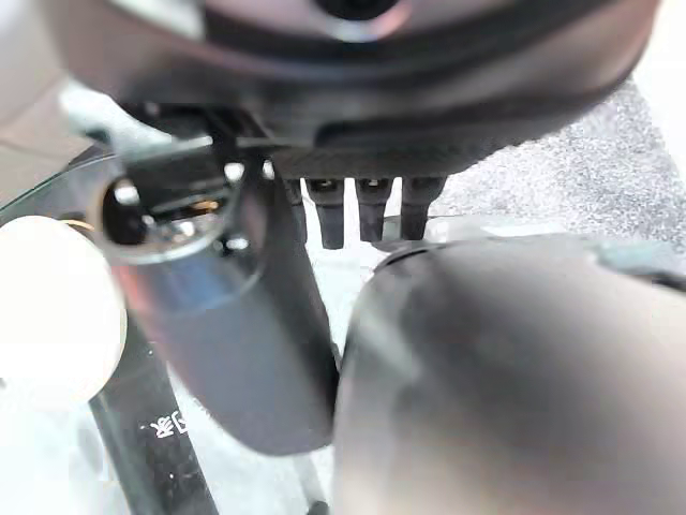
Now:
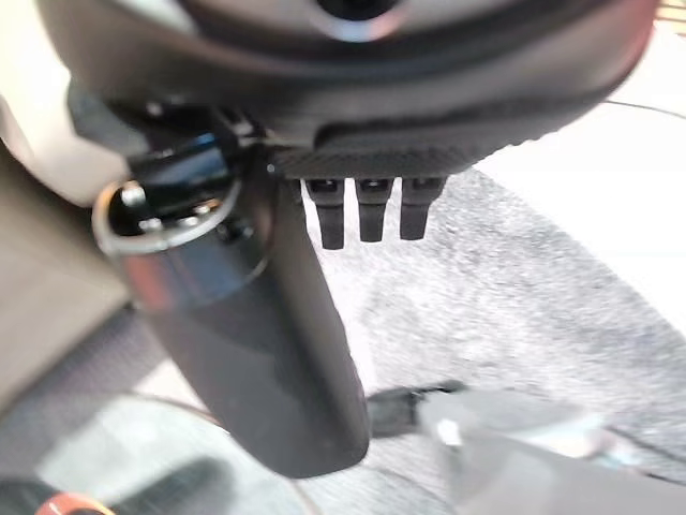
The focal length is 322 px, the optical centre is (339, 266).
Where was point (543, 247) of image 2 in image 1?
hidden
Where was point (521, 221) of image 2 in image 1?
hidden
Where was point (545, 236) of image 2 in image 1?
hidden
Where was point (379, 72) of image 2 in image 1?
on the gripper
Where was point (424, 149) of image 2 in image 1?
on the gripper
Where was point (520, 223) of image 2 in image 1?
hidden
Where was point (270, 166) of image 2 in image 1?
on the gripper
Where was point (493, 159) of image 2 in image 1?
hidden
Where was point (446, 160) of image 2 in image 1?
on the gripper
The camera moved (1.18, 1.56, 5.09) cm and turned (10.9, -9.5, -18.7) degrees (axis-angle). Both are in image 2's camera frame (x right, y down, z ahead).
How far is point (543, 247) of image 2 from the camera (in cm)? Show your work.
Match in image 1: hidden, so can't triangulate
Estimated depth ≈ 50.3 cm
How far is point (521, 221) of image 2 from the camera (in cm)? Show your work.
Match in image 1: hidden, so can't triangulate
Estimated depth ≈ 52.5 cm
